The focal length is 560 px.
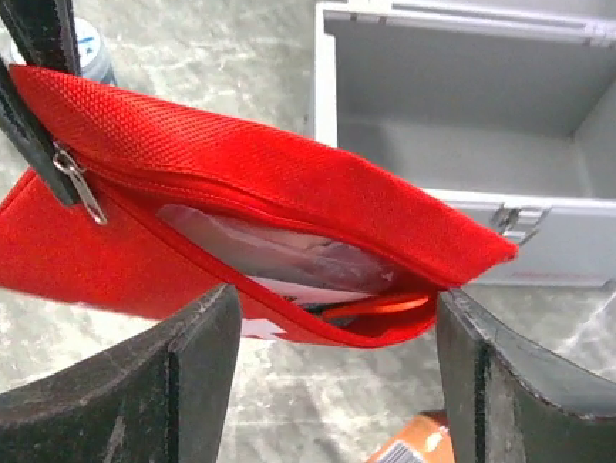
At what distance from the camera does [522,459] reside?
69 millimetres

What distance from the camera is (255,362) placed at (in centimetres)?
38.2

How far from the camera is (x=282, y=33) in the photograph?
0.539 m

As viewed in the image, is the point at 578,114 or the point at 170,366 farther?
the point at 578,114

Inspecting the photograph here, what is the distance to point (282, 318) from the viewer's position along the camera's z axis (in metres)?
0.204

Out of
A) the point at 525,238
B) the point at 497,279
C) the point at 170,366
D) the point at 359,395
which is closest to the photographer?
the point at 170,366

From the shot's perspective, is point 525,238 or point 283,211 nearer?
point 283,211

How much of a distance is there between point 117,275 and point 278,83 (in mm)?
339

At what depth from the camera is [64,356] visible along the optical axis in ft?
1.234

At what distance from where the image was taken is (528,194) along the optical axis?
1.519 ft

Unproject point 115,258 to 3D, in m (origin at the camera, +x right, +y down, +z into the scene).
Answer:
(-0.065, 0.009, 0.198)

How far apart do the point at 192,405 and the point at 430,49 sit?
36.8 cm

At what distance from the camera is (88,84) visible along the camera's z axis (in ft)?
0.479

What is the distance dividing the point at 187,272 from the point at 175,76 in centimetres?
35.2

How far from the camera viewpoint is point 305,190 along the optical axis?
0.550 feet

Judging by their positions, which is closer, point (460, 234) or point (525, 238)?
point (460, 234)

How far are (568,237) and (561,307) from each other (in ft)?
0.293

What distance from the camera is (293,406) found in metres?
0.368

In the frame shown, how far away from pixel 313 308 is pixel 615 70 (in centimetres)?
35.7

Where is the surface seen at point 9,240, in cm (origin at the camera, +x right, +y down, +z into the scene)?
(-10.5, 0.3, 20.6)

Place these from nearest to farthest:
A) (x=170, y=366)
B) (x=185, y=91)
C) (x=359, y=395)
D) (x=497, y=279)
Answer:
(x=170, y=366) → (x=359, y=395) → (x=497, y=279) → (x=185, y=91)

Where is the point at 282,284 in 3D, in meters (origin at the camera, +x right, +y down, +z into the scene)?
(-0.009, 0.019, 0.204)

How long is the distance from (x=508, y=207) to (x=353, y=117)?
0.203 m
